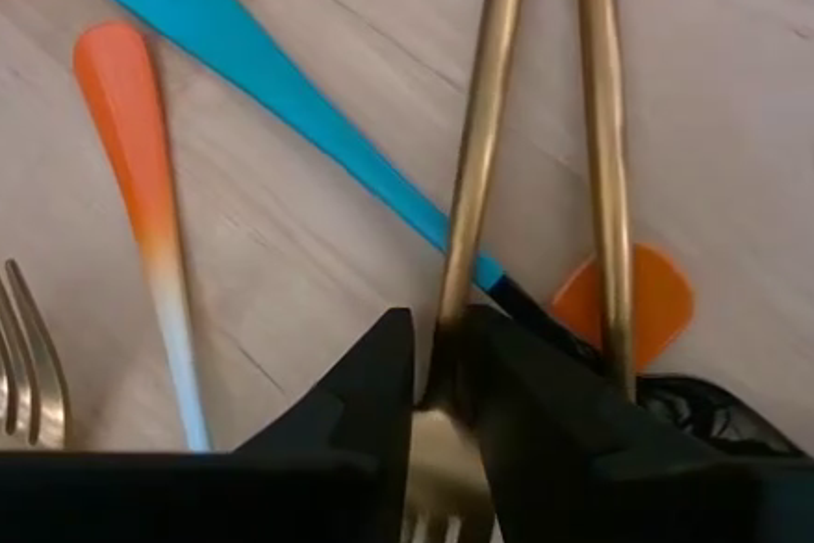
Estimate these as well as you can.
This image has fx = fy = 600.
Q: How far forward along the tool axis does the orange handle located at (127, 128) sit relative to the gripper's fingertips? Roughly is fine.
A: Still 3 centimetres.
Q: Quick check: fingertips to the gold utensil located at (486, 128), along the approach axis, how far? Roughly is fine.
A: 1 centimetre ahead.
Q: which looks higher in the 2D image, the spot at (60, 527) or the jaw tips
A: The jaw tips are higher in the 2D image.
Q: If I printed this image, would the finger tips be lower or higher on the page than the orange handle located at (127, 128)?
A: In the image, the finger tips appear lower than the orange handle located at (127, 128).
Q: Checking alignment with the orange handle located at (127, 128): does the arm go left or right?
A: Looks like left.
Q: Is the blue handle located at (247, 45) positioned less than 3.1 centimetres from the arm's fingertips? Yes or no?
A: No.
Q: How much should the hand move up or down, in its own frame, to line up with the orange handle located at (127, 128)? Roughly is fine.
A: Go 3 centimetres up.
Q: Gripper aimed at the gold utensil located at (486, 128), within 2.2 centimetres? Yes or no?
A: No.
